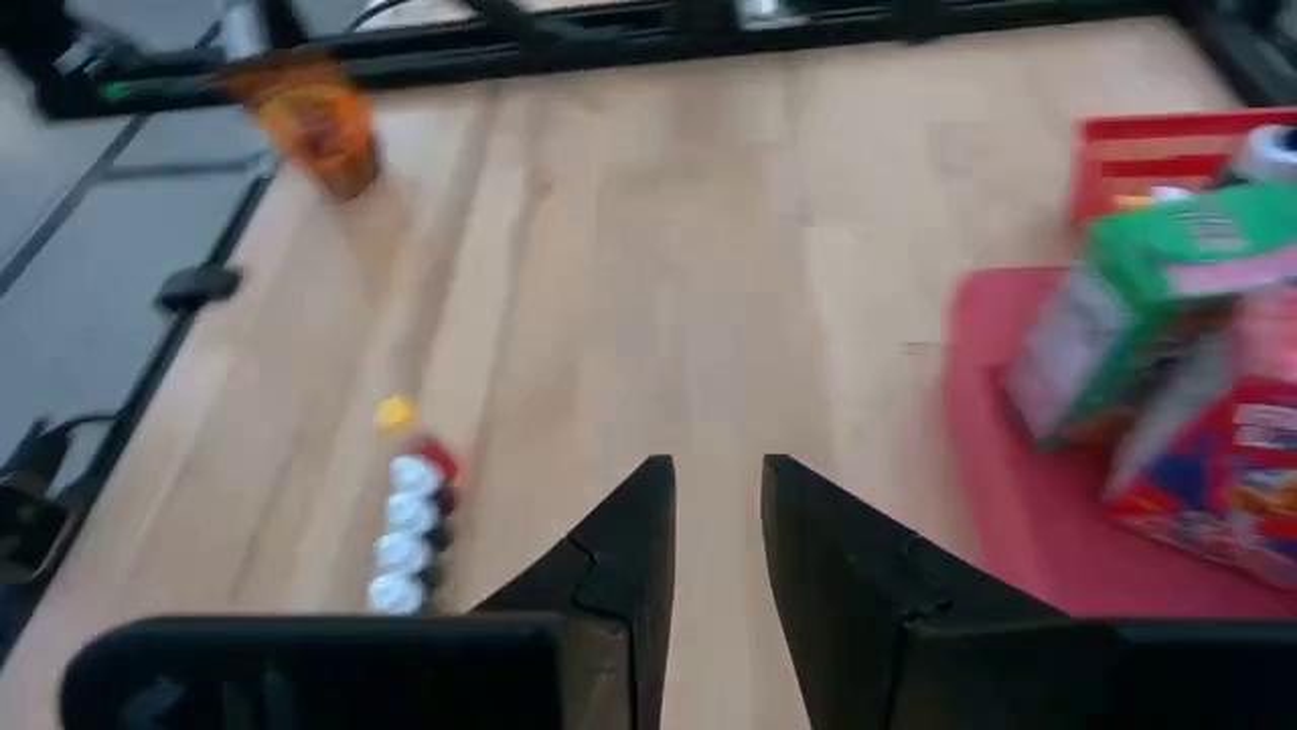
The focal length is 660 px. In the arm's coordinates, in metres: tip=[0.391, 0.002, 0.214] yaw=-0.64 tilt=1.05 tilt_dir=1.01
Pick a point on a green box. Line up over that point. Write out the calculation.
Green box: pixel (1182, 254)
Where the gripper would land: below the image
Gap right in the image ≈ 0.167 m
Gap up in the image ≈ 0.123 m
Image right, in the arm's axes = (cos(yaw), sin(yaw)) = (cos(-0.64), sin(-0.64)) = (0.802, -0.597)
Image up, in the arm's axes = (-sin(yaw), cos(yaw)) = (0.597, 0.802)
Move = gap right · image right + gap up · image up = 0.167 · (0.802, -0.597) + 0.123 · (0.597, 0.802) = (0.207, -0.001) m
New position = tip + move = (0.391, 0.002) + (0.207, -0.001) = (0.598, 0.001) m
Distance to move = √(0.207² + (-0.001)²) = 0.207 m
Lined up to begin with (within 0.02 m)? 0.207 ≥ 0.02, so no
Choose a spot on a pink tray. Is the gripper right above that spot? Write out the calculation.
Pink tray: pixel (1083, 564)
Where the gripper would land: below the image
Gap right in the image ≈ 0.153 m
Gap up in the image ≈ 0.061 m
Image right, in the arm's axes = (cos(yaw), sin(yaw)) = (cos(-0.64), sin(-0.64)) = (0.802, -0.597)
Image up, in the arm's axes = (-sin(yaw), cos(yaw)) = (0.597, 0.802)
Move = gap right · image right + gap up · image up = 0.153 · (0.802, -0.597) + 0.061 · (0.597, 0.802) = (0.159, -0.042) m
New position = tip + move = (0.391, 0.002) + (0.159, -0.042) = (0.550, -0.040) m
Distance to move = √(0.159² + (-0.042)²) = 0.164 m
Lined up (within 0.02 m)? 0.164 ≥ 0.02, so no
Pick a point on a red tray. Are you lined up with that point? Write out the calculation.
Red tray: pixel (1137, 153)
Where the gripper would land: below the image
Gap right in the image ≈ 0.249 m
Gap up in the image ≈ 0.278 m
Image right, in the arm's axes = (cos(yaw), sin(yaw)) = (cos(-0.64), sin(-0.64)) = (0.802, -0.597)
Image up, in the arm's axes = (-sin(yaw), cos(yaw)) = (0.597, 0.802)
Move = gap right · image right + gap up · image up = 0.249 · (0.802, -0.597) + 0.278 · (0.597, 0.802) = (0.366, 0.074) m
New position = tip + move = (0.391, 0.002) + (0.366, 0.074) = (0.757, 0.076) m
Distance to move = √(0.366² + 0.074²) = 0.373 m
Lined up (within 0.02 m)? 0.373 ≥ 0.02, so no
